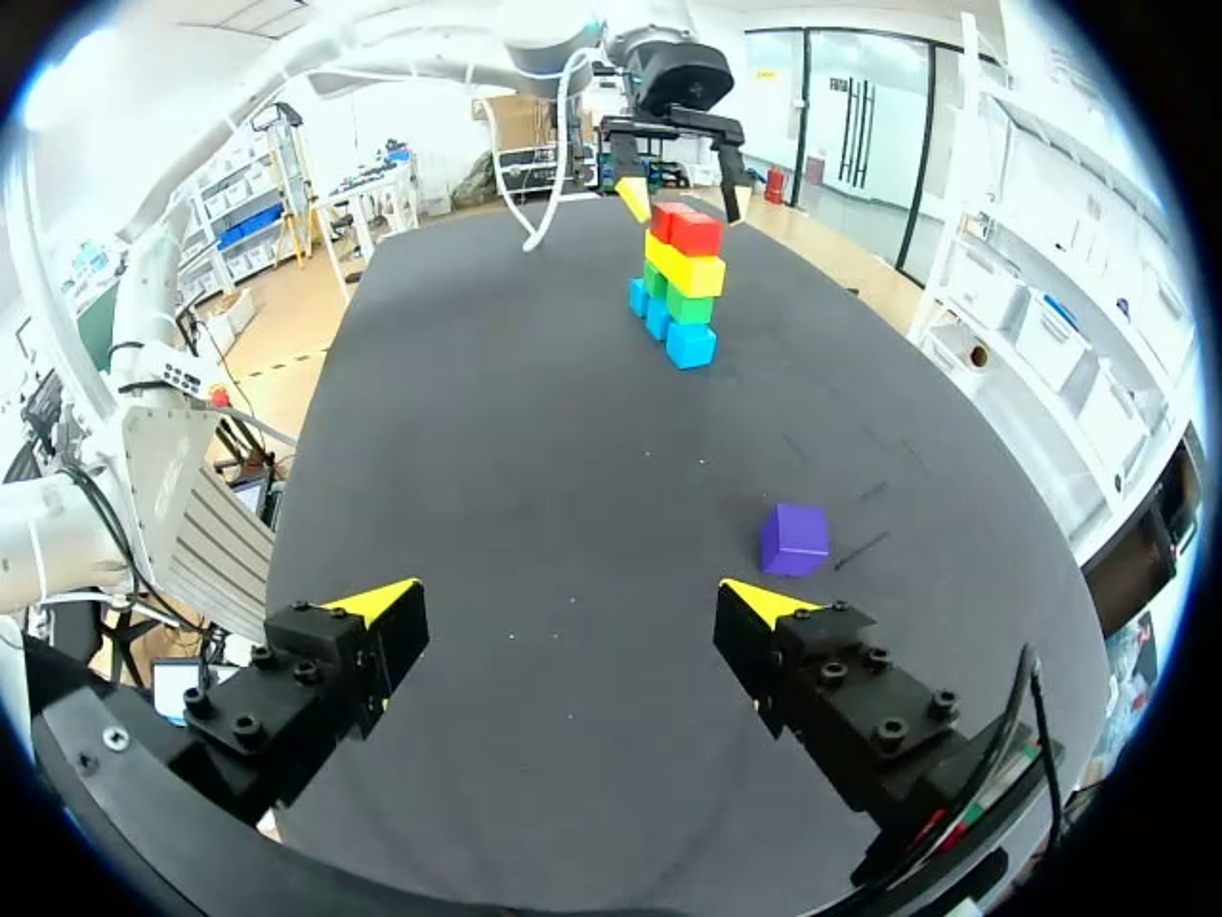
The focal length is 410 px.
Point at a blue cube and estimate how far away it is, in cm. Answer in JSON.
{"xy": [690, 342], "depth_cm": 31.4}
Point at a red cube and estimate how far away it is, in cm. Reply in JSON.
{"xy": [694, 230], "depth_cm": 26.9}
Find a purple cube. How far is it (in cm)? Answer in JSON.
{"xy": [795, 543], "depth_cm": 18.3}
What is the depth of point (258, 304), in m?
2.35
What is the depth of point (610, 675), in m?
0.17
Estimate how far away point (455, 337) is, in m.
0.38
